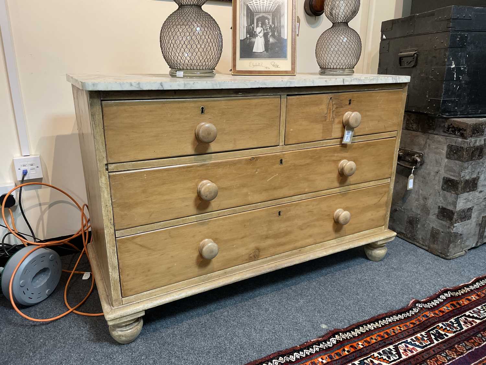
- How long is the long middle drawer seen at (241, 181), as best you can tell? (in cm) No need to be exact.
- Roughly 88 centimeters at its longest.
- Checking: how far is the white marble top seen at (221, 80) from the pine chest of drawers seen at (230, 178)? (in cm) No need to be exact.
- Around 30 centimeters, point to point.
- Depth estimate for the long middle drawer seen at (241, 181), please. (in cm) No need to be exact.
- Maybe 157 centimeters.
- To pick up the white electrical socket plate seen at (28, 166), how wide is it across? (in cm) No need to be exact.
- I'd say 9 centimeters.
